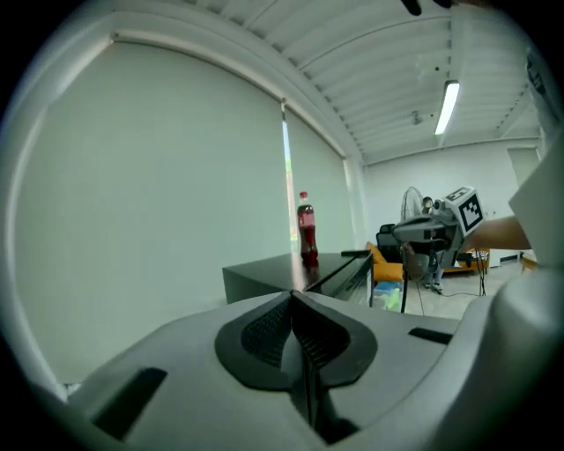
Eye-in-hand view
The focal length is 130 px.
### What's the range from the camera to the point at (374, 158) in feet? Tell me briefly.
Close to 8.9 feet.

### Which of the point at (341, 186) and the point at (367, 197) is the camera farther from? Tell me briefly.
The point at (367, 197), I'd say.

### What depth does the camera see the point at (297, 262) at in feet? Tell me briefly.
I'd estimate 1.5 feet.

### Is the camera more than 9 feet away from the point at (316, 233)?
No

### Is the distance from the camera to the point at (294, 255) smaller than the distance from the camera to the point at (292, 217)?
Yes

